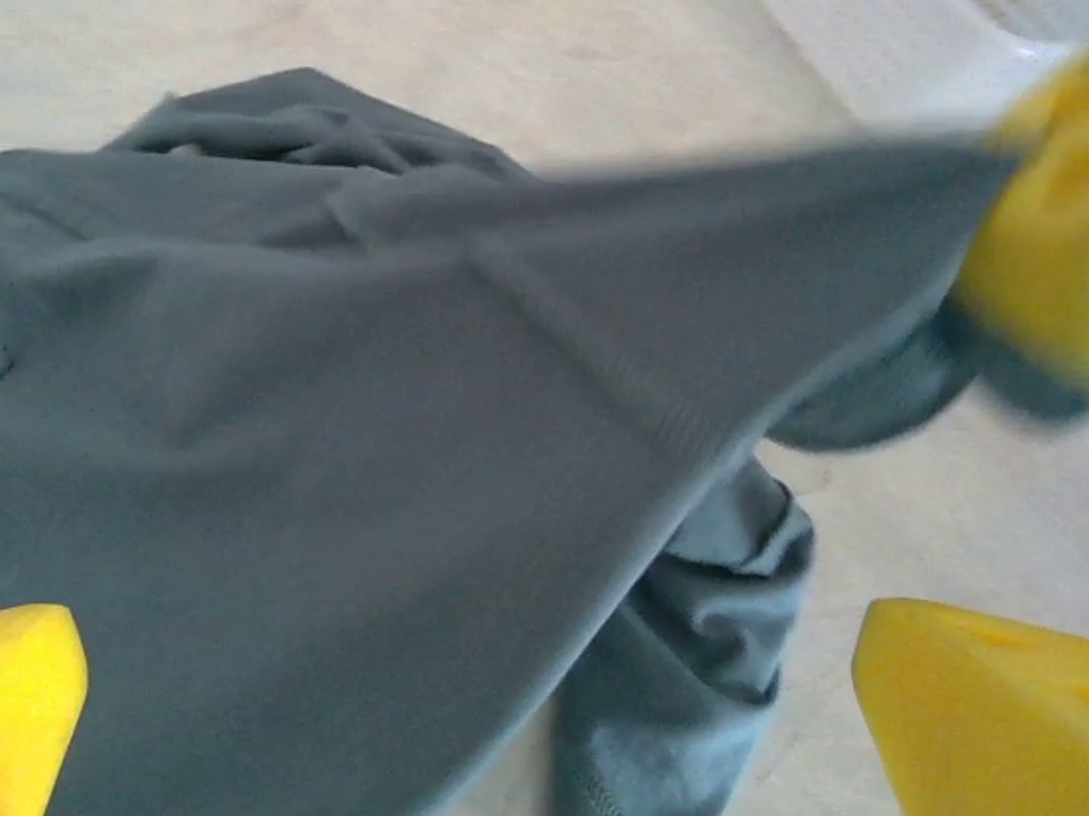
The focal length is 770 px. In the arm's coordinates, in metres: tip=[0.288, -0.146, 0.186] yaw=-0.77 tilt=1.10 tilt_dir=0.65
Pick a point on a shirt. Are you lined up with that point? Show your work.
Shirt: at (337, 470)
Spot straight below the gripper: (354, 745)
Offset right in the image ≈ -0.010 m
Offset up in the image ≈ 0.052 m
Image right, in the arm's axes = (cos(yaw), sin(yaw)) = (cos(-0.77), sin(-0.77)) = (0.718, -0.696)
Image up, in the arm's axes = (-sin(yaw), cos(yaw)) = (0.696, 0.718)
Move = offset right · image right + offset up · image up = -0.010 · (0.718, -0.696) + 0.052 · (0.696, 0.718) = (0.029, 0.044) m
Goal = tip + move = (0.288, -0.146) + (0.029, 0.044) = (0.317, -0.102) m
Length of the move = √(0.029² + 0.044²) = 0.053 m
Lined up (within 0.02 m)? 0.053 ≥ 0.02, so no
